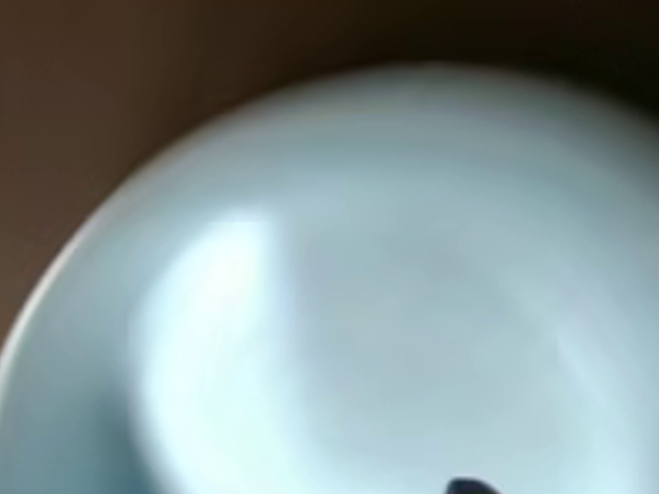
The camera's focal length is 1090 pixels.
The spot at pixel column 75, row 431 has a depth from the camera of 19cm.
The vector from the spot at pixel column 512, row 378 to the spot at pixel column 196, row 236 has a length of 6cm.
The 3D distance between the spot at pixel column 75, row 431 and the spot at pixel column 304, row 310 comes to 5cm.
